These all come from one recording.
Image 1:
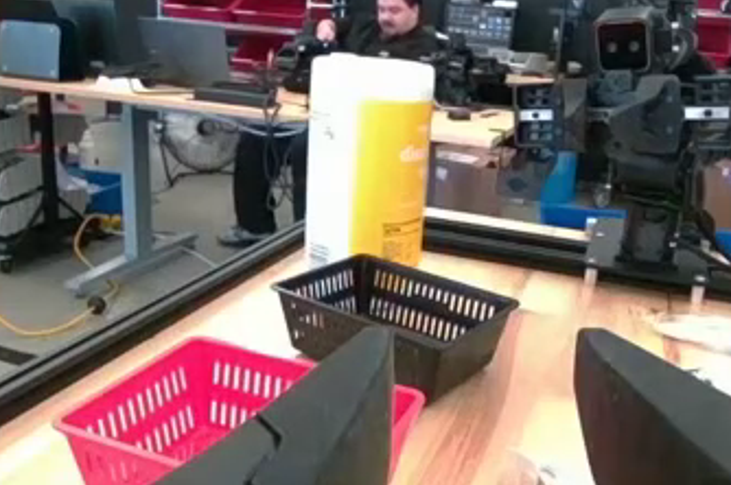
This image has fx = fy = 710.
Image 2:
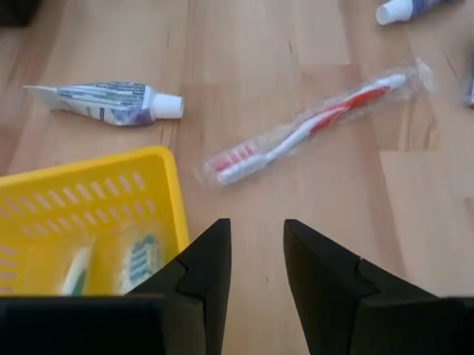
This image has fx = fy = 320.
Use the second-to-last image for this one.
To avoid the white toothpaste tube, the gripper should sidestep left.
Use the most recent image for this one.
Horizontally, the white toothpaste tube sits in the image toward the left.
